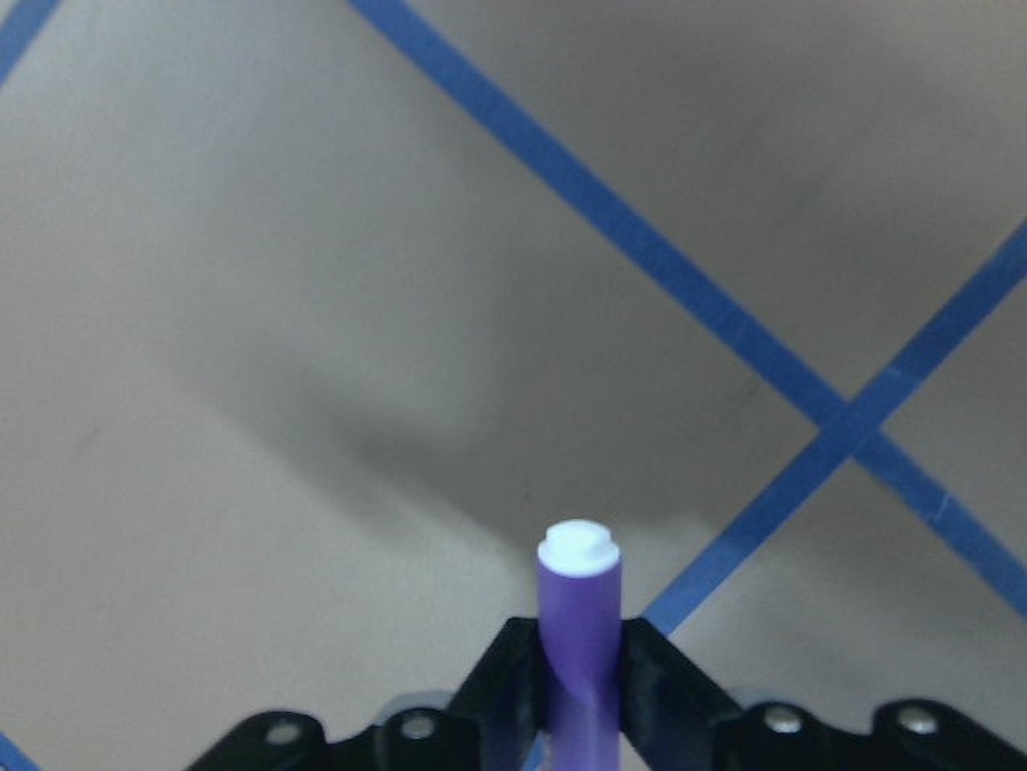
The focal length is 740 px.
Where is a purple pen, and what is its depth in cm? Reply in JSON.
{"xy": [580, 554], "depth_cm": 13.6}
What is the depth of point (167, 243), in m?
0.206
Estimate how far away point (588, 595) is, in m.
0.135
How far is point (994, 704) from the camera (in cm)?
19.9
